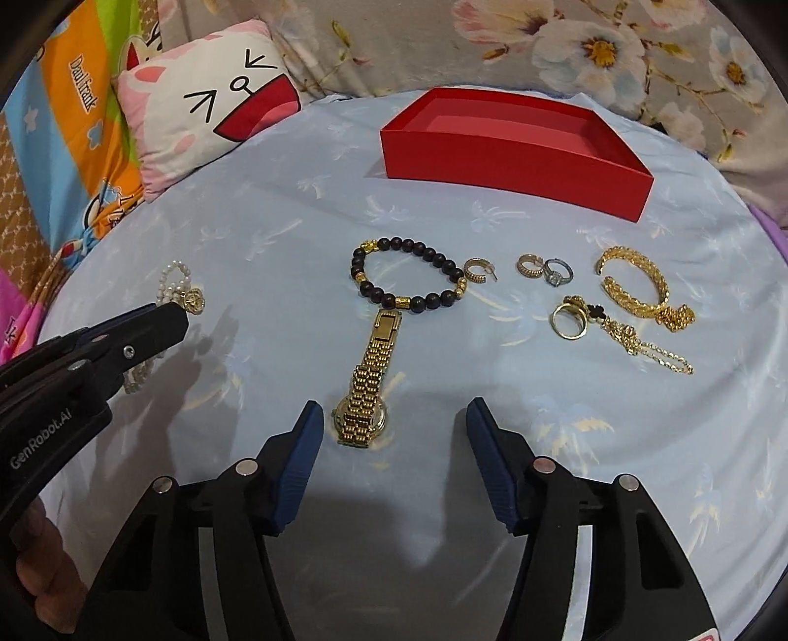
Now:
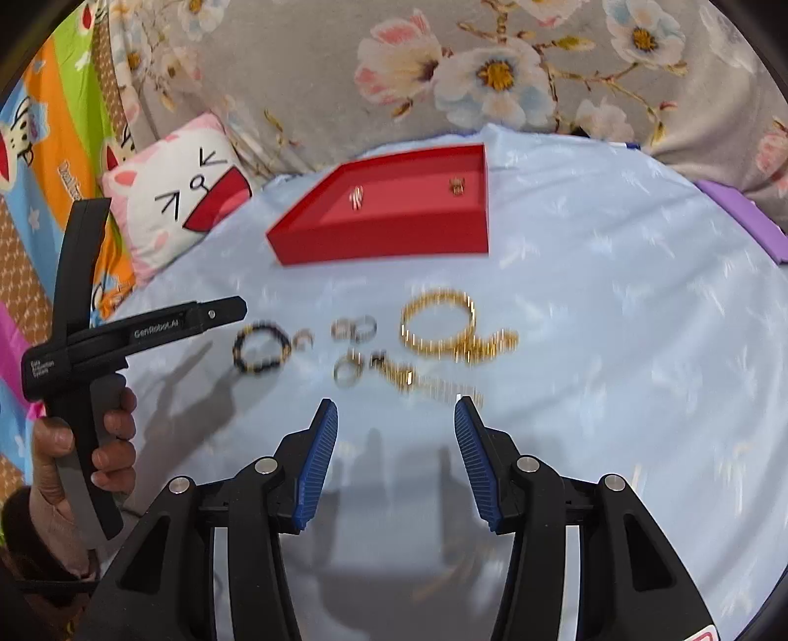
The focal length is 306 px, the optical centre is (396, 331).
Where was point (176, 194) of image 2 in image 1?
[212, 93]
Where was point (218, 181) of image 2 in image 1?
[264, 86]
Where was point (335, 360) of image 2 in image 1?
[542, 302]
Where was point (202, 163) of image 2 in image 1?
[248, 64]
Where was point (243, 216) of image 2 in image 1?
[294, 126]
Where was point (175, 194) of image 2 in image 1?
[211, 93]
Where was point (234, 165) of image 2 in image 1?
[284, 74]
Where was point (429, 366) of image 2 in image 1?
[642, 326]
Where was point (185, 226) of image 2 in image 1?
[217, 130]
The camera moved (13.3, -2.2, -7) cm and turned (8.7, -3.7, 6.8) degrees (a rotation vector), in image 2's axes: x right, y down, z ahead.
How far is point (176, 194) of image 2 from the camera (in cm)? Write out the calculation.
Same point in image 1: (212, 93)
Lens distortion: too large to triangulate
Depth by eye ≈ 48.0 cm
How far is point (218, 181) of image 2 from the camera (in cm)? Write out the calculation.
Same point in image 1: (264, 86)
Lens distortion: too large to triangulate
Depth by eye ≈ 53.4 cm
